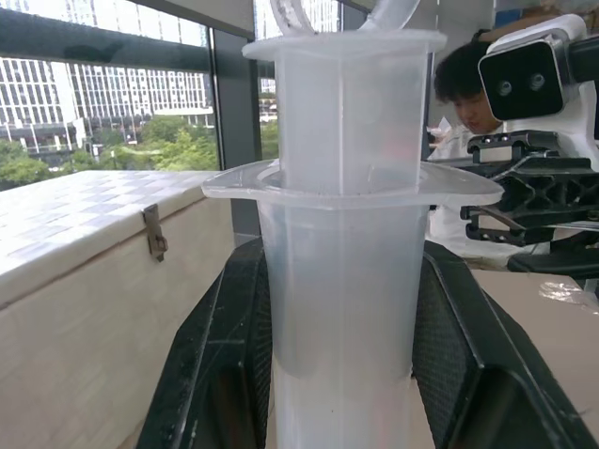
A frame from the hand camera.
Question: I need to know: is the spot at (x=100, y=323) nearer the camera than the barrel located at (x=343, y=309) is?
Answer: No.

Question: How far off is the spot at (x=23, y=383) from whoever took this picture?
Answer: Roughly 21.0 centimeters.

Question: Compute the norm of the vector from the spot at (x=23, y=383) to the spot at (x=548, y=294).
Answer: Roughly 60.1 centimeters.

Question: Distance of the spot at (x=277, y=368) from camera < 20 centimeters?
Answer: Yes.

